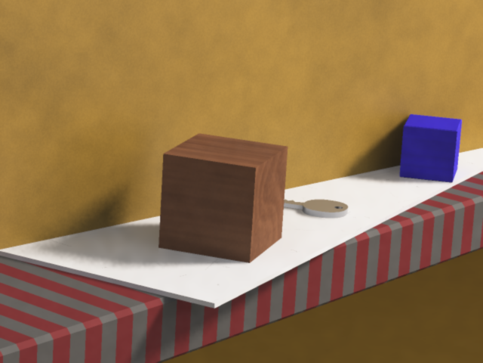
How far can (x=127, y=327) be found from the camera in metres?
0.756

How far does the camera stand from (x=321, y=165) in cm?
94.4

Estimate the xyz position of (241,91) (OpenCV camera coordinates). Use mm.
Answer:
(0, -41, 892)

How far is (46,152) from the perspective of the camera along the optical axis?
81.8 cm

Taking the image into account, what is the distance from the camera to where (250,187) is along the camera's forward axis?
80.6cm

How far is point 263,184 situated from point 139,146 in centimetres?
6.8

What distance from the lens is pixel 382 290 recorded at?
146.52 inches

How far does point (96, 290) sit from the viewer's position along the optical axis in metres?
0.775

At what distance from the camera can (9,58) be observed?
0.792 metres

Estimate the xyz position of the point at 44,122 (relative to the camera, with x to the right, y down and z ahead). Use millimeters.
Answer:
(-82, -25, 813)

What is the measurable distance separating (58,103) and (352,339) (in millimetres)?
2658

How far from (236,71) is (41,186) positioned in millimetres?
118

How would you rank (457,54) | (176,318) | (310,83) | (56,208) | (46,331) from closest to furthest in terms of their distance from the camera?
(46,331) → (176,318) → (56,208) → (310,83) → (457,54)

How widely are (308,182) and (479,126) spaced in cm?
13.0

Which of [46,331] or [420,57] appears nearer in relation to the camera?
[46,331]

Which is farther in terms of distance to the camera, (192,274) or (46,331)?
(192,274)

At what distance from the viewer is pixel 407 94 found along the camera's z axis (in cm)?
97.7
